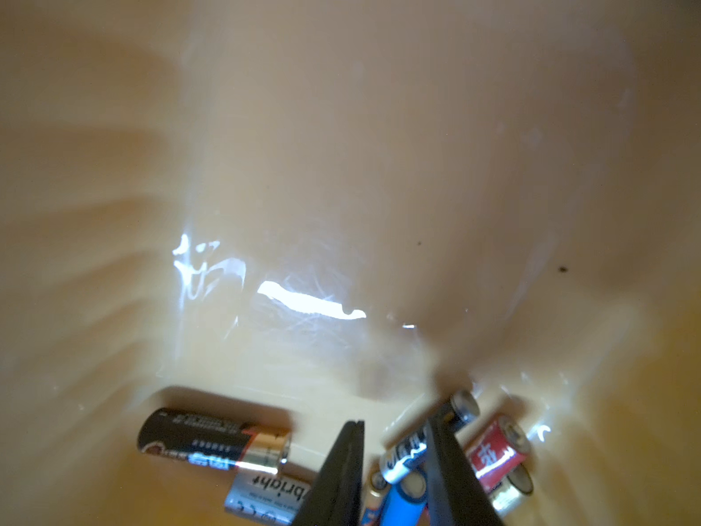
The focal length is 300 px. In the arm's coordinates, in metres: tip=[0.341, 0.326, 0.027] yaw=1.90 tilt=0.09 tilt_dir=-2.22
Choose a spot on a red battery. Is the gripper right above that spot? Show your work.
Red battery: at (499, 450)
Spot straight below the gripper: (393, 403)
Offset right in the picture ~ 0.036 m
Offset up in the picture ~ -0.007 m
Picture right, in the arm's axes = (cos(yaw), sin(yaw)) = (cos(1.90), sin(1.90)) = (-0.323, 0.946)
Picture up, in the arm's axes = (-sin(yaw), cos(yaw)) = (-0.946, -0.323)
Move = offset right * picture right + offset up * picture up = 0.036 * (-0.323, 0.946) + (-0.007) * (-0.946, -0.323) = (-0.005, 0.036) m
New position = tip + move = (0.341, 0.326) + (-0.005, 0.036) = (0.336, 0.362) m
Length of the move = sqrt((-0.005)**2 + 0.036**2) = 0.036 m
Lined up (within 0.02 m)? 0.036 >= 0.02, so no
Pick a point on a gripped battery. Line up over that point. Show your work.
Gripped battery: at (262, 500)
Spot straight below the gripper: (393, 403)
Offset right in the picture ~ -0.050 m
Offset up in the picture ~ -0.038 m
Picture right, in the arm's axes = (cos(yaw), sin(yaw)) = (cos(1.90), sin(1.90)) = (-0.323, 0.946)
Picture up, in the arm's axes = (-sin(yaw), cos(yaw)) = (-0.946, -0.323)
Move = offset right * picture right + offset up * picture up = -0.050 * (-0.323, 0.946) + (-0.038) * (-0.946, -0.323) = (0.052, -0.035) m
New position = tip + move = (0.341, 0.326) + (0.052, -0.035) = (0.393, 0.291) m
Length of the move = sqrt(0.052**2 + (-0.035)**2) = 0.063 m
Lined up to begin with (within 0.02 m)? 0.063 >= 0.02, so no
